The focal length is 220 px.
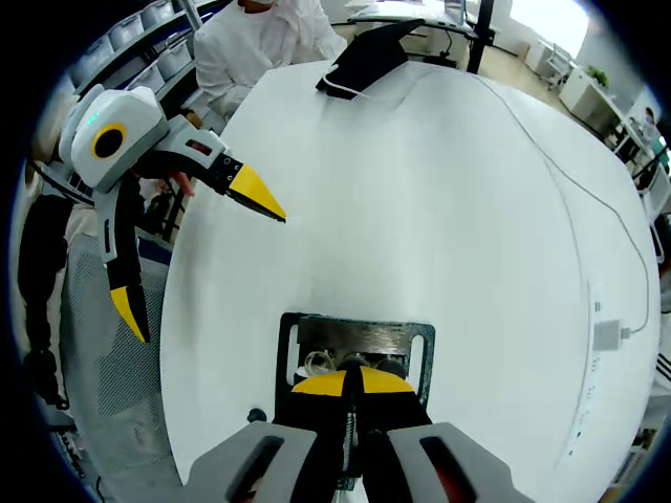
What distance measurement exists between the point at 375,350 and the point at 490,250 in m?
0.156

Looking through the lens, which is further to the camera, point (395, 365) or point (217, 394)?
point (217, 394)

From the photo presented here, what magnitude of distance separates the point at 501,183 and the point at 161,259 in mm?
500

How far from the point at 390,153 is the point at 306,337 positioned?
0.217 m

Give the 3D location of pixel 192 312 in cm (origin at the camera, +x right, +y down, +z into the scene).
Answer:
(-17.8, 5.4, 20.6)

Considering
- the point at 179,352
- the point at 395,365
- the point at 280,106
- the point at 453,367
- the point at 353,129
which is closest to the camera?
the point at 395,365

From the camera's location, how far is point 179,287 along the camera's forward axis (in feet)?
0.710

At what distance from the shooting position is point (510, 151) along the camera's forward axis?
0.740 ft

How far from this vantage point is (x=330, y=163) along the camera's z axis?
0.778ft

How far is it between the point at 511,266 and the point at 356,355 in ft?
0.597

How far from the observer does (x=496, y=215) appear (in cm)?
20.3

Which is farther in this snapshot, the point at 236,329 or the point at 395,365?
the point at 236,329

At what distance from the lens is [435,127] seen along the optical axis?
243 mm

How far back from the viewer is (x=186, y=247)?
230 mm

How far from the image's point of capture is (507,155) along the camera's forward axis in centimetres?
22.4

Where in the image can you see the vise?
[295, 345]

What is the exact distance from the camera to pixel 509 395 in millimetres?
153

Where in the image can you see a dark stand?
(366, 58)

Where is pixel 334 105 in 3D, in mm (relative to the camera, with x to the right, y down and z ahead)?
(-19, -241, 270)
